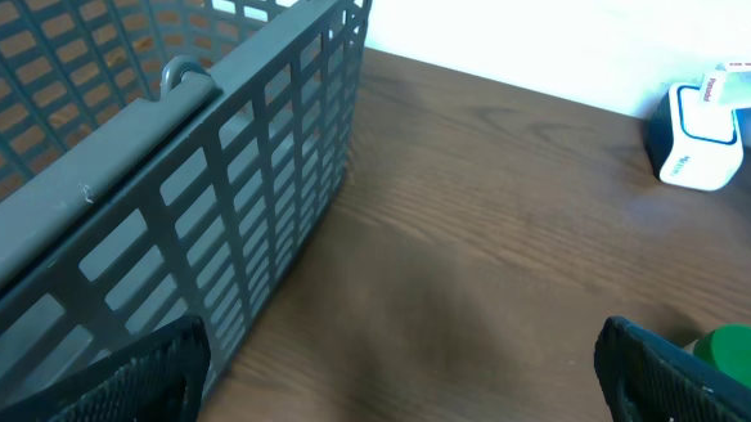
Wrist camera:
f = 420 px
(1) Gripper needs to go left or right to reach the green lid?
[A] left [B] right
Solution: B
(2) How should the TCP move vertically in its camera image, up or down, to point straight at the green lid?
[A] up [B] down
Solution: B
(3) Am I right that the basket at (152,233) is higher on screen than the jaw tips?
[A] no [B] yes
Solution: B
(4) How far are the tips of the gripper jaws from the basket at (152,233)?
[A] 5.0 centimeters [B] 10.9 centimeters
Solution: B
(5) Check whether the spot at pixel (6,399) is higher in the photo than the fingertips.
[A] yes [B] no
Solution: B
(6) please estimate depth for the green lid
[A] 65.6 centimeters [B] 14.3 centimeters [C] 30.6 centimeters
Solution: C
